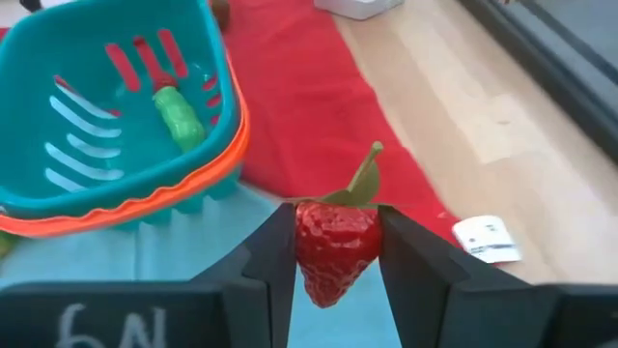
Distance (the green toy vegetable near x=179, y=114, the red strawberry near x=332, y=246): 24.5 centimeters
camera-nearest of the spot at x=300, y=316 and the red strawberry near x=332, y=246: The red strawberry near x=332, y=246
3D distance between the white tag near x=488, y=240 and the spot at x=191, y=232: 23.7 centimeters
the white tag near x=488, y=240 range from camera: 24.0 centimeters
camera-to-spot at x=600, y=230 distance: 24.0 centimeters
extra camera distance the spot at x=287, y=107 compared to the spot at x=191, y=232: 6.2 centimeters
the green toy vegetable near x=179, y=114 camera distance: 29.1 centimeters
